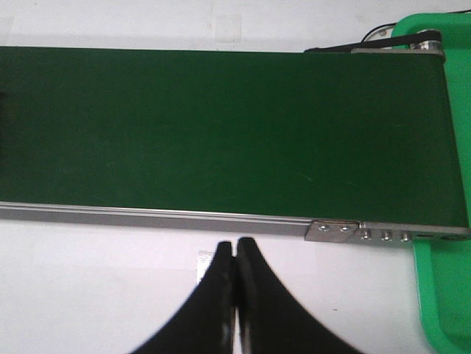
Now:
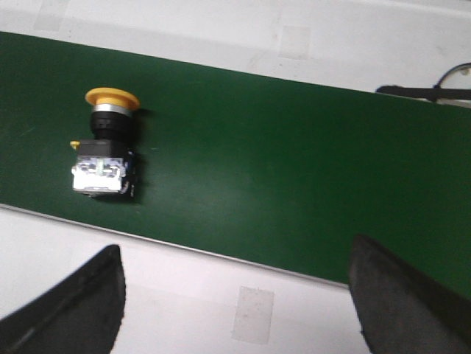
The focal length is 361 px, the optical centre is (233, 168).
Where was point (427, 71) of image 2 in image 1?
[349, 36]
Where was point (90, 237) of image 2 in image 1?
[50, 227]
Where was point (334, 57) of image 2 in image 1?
[265, 36]
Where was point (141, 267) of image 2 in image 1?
[102, 248]
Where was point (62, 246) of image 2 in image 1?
[24, 240]
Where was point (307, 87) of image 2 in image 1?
[233, 54]
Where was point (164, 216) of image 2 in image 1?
[111, 184]
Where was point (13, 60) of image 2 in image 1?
out of view
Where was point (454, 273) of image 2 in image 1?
[381, 194]
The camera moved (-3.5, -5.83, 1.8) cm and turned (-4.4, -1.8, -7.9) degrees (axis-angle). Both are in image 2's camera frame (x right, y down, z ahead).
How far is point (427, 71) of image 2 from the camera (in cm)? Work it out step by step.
In image 1: (349, 36)
Lens distortion: small
Without the rotation = (349, 36) rotated by (4.4, 1.8, 7.9) degrees = (385, 21)
Disparity in y = 21 − 71 = -50 px
Pixels from centre = 21 − 168 = -147 px
Depth = (focal length × move down − pixels from centre × move ahead) / disparity = (361 × (-5.83) − (-147) × 1.8) / (-50) = (-2104.63 − (-264.6)) / (-50) = -1840.03 / (-50) = 36.8 cm
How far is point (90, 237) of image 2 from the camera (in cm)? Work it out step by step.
In image 1: (50, 227)
Lens distortion: small
Without the rotation = (50, 227) rotated by (4.4, 1.8, 7.9) degrees = (61, 174)
Disparity in y = 174 − 237 = -63 px
Pixels from centre = 174 − 168 = 6 px
Depth = (focal length × move down − pixels from centre × move ahead) / disparity = (361 × (-5.83) − 6 × 1.8) / (-63) = (-2104.63 − 10.8) / (-63) = -2115.43 / (-63) = 33.6 cm
